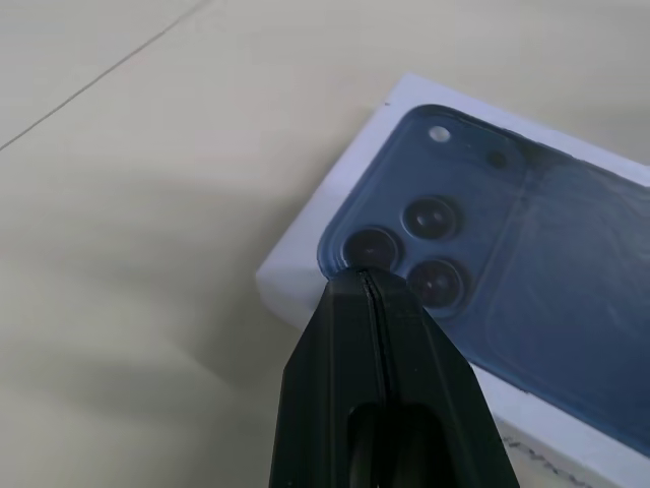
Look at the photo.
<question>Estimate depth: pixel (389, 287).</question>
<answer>3.1 inches</answer>
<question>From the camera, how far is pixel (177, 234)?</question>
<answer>5.1 inches</answer>
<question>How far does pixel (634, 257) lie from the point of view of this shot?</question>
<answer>4.4 inches</answer>
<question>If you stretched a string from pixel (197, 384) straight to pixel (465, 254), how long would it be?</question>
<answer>3.2 inches</answer>
